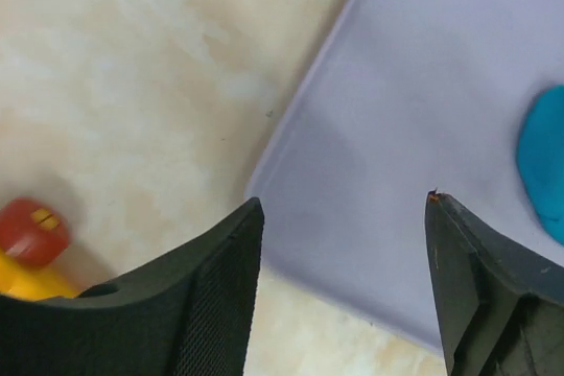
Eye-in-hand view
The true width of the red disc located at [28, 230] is 3 centimetres.
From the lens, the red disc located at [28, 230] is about 17 centimetres away.
